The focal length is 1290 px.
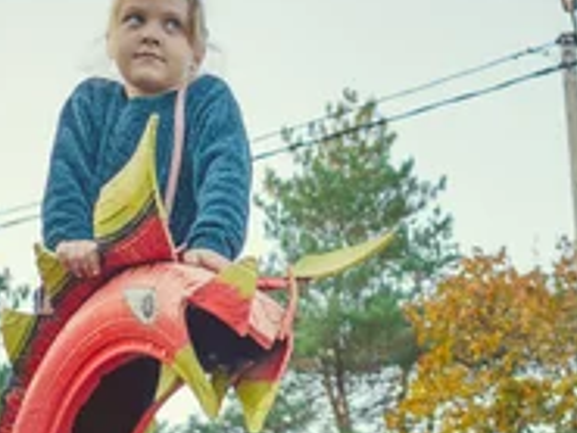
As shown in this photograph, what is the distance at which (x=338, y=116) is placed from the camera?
67.6 feet

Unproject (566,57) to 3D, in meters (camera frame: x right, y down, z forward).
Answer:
(2.19, -1.25, 10.12)

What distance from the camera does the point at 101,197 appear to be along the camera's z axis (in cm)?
530

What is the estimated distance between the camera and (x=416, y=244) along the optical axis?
66.0ft

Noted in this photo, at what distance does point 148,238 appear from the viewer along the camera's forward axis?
507 centimetres

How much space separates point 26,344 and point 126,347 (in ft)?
2.71

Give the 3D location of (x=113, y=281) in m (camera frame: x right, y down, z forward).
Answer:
(-0.69, 0.26, 5.14)

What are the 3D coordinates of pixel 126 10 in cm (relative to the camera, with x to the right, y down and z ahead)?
(-71, -90, 582)

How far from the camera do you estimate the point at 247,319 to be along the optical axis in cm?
467

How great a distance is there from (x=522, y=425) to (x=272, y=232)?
263 inches

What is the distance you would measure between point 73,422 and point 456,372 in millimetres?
10896

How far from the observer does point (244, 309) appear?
467 cm

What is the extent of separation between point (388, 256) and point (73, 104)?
14.1 meters

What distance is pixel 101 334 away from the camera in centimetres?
507

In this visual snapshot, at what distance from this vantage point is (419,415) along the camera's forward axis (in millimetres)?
15905

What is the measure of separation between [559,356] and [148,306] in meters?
11.6

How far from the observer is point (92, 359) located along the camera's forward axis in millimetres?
5129
